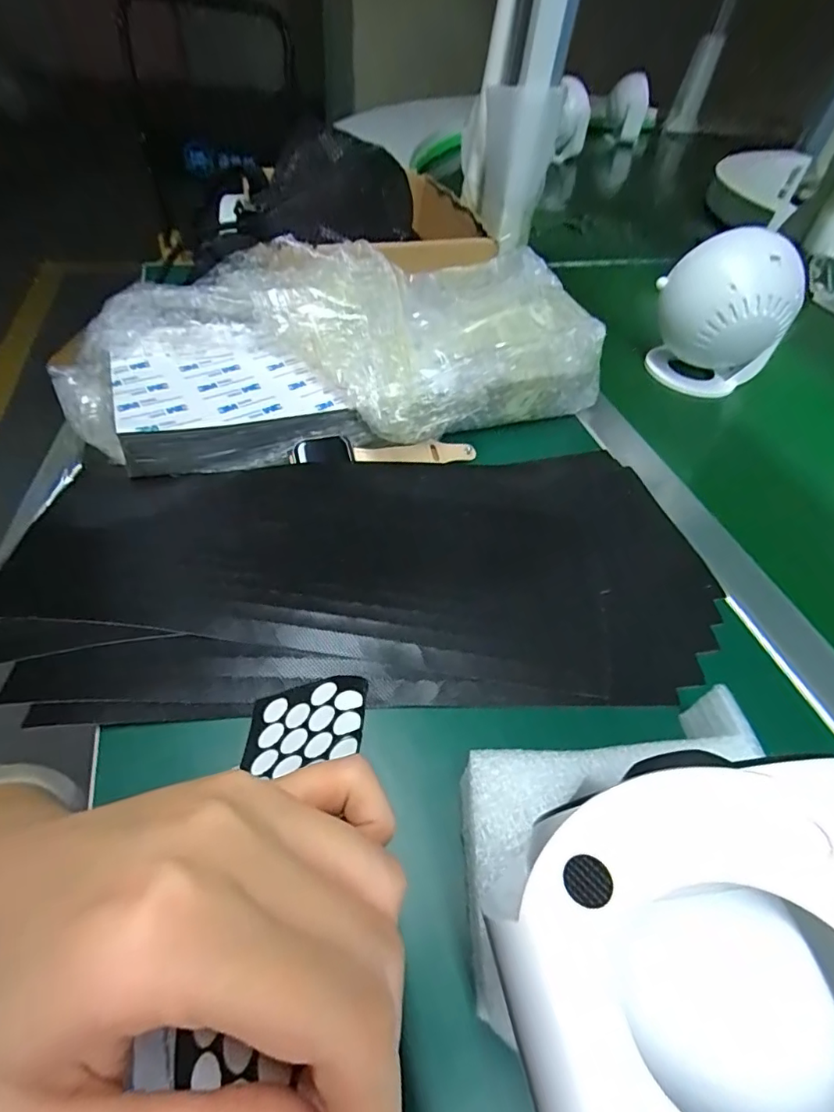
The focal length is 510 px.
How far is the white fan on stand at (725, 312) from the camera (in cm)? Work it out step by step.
Edges: (724, 230), (723, 397)
True span: about 14.8 cm
Span in the image = sqrt((724 - 723)^2 + (397 - 230)^2) = 167 px
Distance = focal length * true span / span in the image = 510 * 14.8 / 167 = 45.2 cm
